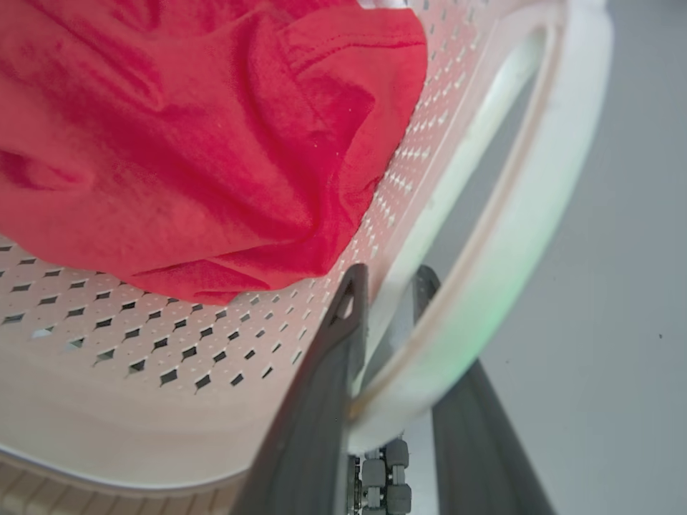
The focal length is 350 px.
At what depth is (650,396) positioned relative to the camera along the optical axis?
0.37 meters

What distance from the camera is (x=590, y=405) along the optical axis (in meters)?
0.38

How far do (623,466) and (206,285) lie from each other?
1.681ft

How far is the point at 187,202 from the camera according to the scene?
0.573 ft

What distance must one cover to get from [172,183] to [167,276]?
4.6 centimetres

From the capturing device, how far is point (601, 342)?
1.216 ft

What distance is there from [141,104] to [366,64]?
105 millimetres

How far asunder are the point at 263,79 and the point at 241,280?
10.0 cm

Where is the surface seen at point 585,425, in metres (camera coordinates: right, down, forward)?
(0.285, 0.200, 0.384)

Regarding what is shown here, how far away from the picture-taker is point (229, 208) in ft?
0.59

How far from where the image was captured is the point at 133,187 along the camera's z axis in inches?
6.77

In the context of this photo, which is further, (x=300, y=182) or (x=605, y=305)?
(x=605, y=305)

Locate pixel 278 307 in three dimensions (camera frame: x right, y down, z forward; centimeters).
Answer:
(-3.5, 2.7, 19.9)

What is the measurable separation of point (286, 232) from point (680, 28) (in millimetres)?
485

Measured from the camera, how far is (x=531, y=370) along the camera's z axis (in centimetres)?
38.0

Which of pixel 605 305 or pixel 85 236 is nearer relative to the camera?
pixel 85 236

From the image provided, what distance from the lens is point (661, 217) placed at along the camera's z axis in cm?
34.8

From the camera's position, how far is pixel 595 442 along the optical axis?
385mm

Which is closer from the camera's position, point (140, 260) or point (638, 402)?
point (140, 260)

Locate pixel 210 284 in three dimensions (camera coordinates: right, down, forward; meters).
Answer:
(-0.067, 0.014, 0.190)

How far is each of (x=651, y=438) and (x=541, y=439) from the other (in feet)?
0.47
